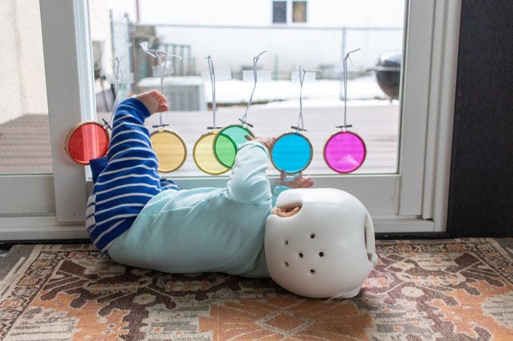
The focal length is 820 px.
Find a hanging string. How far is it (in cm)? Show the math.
Location: (162, 69)
Edge pixels: (157, 49), (164, 126)
Size in the image = √((164 − 157)² + (126 − 49)²) = 77 px
Physical size ≈ 14.1 cm
Depth = focal length × physical size ÷ size in the image = 820 × 14.1 ÷ 77 = 150.2 cm
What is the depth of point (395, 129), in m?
1.55
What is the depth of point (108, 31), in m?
1.50
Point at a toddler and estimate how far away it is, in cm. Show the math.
Location: (175, 213)
Edge pixels: (94, 178), (263, 230)
Size in the image = √((263 − 94)² + (230 − 178)²) = 177 px
Physical size ≈ 29.1 cm
Depth = focal length × physical size ÷ size in the image = 820 × 29.1 ÷ 177 = 134.8 cm
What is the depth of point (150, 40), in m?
1.51
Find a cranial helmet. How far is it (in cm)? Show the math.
Location: (320, 243)
Edge pixels: (284, 193), (356, 294)
Size in the image = √((356 − 284)² + (294 − 193)²) = 124 px
Physical size ≈ 19.1 cm
Depth = focal length × physical size ÷ size in the image = 820 × 19.1 ÷ 124 = 126.3 cm
